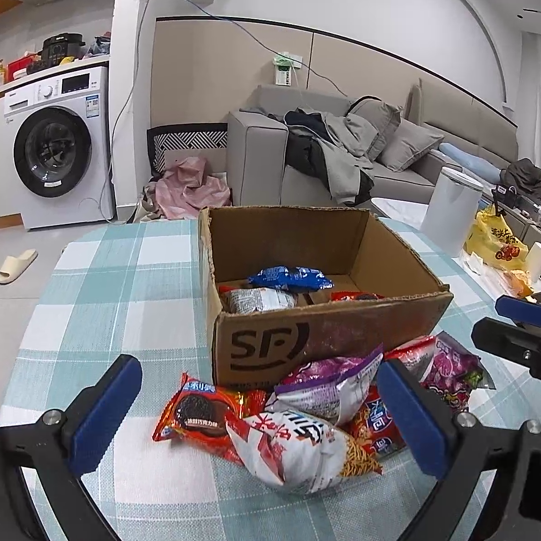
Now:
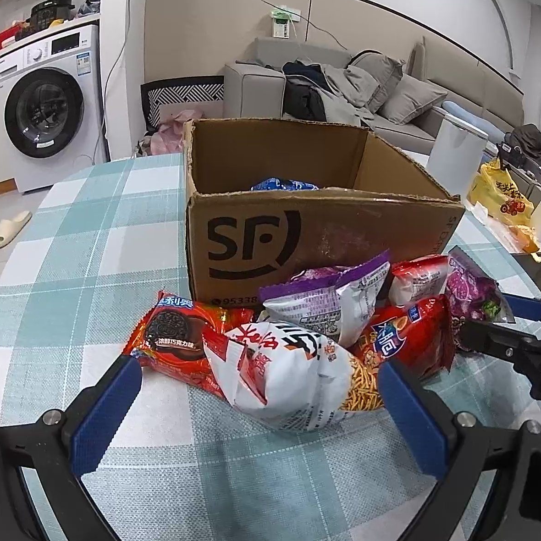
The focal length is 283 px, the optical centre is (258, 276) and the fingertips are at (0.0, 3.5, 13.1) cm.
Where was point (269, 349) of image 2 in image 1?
[284, 439]
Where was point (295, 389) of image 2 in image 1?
[304, 469]
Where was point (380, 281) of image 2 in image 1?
[374, 371]
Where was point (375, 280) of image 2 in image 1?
[369, 372]
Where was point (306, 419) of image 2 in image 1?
[310, 485]
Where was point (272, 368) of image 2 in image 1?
[287, 455]
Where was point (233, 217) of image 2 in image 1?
[253, 330]
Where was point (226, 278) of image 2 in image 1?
[244, 370]
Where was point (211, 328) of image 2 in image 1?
[232, 412]
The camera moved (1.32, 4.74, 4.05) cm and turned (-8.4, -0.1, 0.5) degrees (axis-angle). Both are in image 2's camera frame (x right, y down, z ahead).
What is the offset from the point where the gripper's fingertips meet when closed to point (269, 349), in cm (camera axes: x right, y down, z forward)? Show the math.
Match in image 1: (284, 439)
Lens distortion: too large to triangulate
Estimated depth ≈ 14.2 cm
Right of the camera = (x - centre x) * depth / focal length = (269 - 258) * 14.2 / 283 = 0.6 cm
Down from the camera = (y - centre y) * depth / focal length = (349 - 276) * 14.2 / 283 = 3.7 cm
Offset = (right, down, depth) - fingertips = (0.6, 3.7, 14.2) - (0.0, 3.5, 13.1) = (0.6, 0.2, 1.1) cm
Between the fingers? maybe
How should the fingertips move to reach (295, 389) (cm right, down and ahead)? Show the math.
Match in image 1: (304, 469)
Lens distortion: too large to triangulate
Estimated depth ≈ 13.1 cm
Right of the camera ≈ 1.8 cm
Down from the camera ≈ 5.6 cm
Offset = (right, down, depth) - fingertips = (1.8, 5.6, 13.1) - (0.0, 3.5, 13.1) = (1.8, 2.1, 0.0) cm
Between the fingers? no
